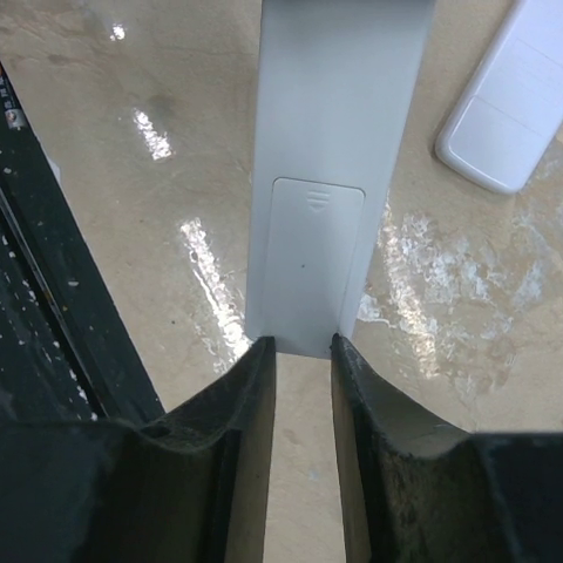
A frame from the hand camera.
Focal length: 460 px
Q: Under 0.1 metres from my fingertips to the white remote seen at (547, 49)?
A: No
